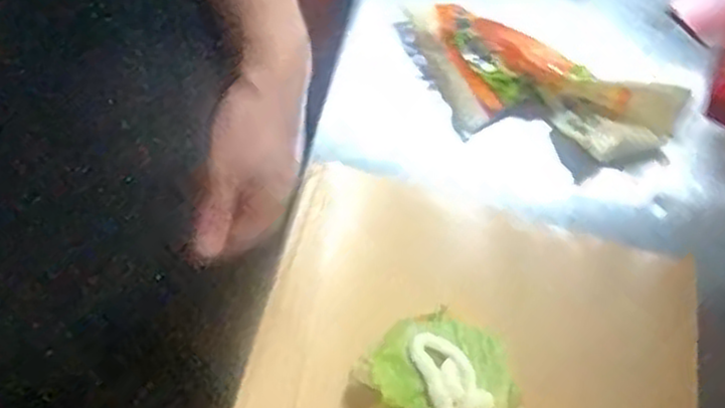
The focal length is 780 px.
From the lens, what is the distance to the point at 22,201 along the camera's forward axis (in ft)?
1.756

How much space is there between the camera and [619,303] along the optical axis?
1.940 feet

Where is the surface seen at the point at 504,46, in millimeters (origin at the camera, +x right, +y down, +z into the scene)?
(116, -129, 626)

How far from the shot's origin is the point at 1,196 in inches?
20.87

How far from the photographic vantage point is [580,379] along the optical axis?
588 millimetres

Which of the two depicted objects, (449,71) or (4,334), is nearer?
(4,334)

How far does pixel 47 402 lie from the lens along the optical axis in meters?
0.537

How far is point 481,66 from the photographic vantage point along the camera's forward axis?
0.629 metres

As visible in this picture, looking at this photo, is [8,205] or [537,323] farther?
[537,323]

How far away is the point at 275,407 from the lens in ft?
1.933

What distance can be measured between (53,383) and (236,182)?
0.172 meters

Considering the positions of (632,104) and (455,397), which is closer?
(455,397)

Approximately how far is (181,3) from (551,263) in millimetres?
336

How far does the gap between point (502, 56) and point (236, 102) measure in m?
0.221

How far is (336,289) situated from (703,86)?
368mm

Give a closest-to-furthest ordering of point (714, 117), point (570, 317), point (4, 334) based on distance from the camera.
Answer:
point (4, 334) < point (570, 317) < point (714, 117)

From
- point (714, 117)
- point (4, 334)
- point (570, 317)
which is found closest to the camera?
point (4, 334)

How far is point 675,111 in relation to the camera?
1.981 feet

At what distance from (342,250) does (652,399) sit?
0.843 feet

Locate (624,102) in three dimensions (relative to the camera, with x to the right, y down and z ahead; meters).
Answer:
(0.215, -0.084, 0.620)

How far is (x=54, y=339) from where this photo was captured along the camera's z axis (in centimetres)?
53.9

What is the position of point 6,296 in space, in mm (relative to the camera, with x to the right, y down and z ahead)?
(-223, 58, 532)

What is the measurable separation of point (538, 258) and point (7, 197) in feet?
1.246
